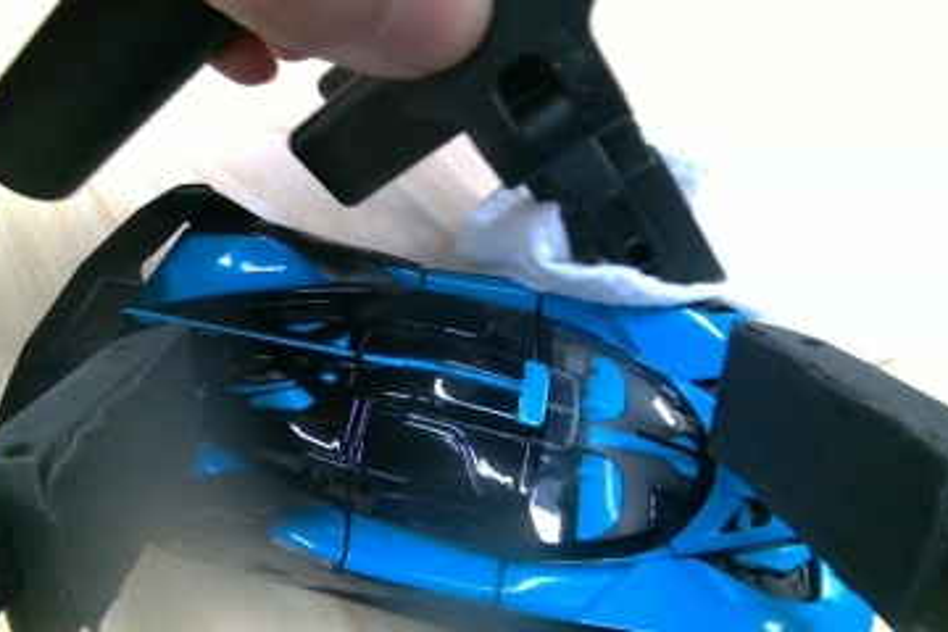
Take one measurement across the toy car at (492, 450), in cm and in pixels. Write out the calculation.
True size ≈ 5.7 cm
Edge pixels: (459, 598), (529, 290)
Apparent size = √((529 − 459)² + (598 − 290)²) = 316 px
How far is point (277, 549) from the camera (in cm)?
9.0
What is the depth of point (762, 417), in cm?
7.6
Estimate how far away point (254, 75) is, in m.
0.107
